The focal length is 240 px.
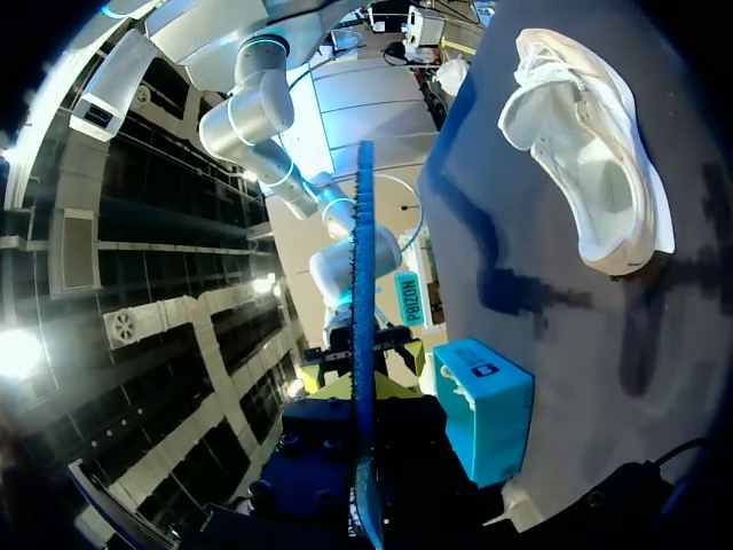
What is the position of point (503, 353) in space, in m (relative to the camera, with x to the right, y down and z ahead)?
(0.342, 0.179, 0.507)

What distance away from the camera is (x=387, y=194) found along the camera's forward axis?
2.076 metres

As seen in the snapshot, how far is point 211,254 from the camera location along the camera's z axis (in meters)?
5.130

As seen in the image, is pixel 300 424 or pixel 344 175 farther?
pixel 344 175

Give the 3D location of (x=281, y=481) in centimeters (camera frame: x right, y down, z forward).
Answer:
(-2.4, 5.9, 4.9)

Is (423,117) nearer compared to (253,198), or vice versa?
(423,117)

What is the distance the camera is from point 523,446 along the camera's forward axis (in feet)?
1.208

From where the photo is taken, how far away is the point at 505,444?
37.0 cm

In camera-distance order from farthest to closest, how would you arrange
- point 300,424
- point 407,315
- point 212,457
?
point 212,457
point 407,315
point 300,424

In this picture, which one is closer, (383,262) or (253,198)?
(383,262)

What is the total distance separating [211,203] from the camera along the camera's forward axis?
5162mm

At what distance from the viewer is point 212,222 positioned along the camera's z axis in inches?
204.68

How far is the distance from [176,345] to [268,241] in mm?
4178

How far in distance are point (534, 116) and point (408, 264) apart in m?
1.810

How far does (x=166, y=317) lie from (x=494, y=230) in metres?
5.427

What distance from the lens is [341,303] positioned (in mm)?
441

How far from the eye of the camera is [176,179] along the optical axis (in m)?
4.052

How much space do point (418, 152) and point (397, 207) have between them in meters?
0.607

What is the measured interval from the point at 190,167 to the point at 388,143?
5.399 meters

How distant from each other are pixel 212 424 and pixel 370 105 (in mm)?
6502

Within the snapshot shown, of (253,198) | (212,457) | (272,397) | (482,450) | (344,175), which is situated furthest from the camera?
(253,198)

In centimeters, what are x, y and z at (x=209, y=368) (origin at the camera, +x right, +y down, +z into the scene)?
(-356.0, 200.8, 446.0)

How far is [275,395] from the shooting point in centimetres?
652.4
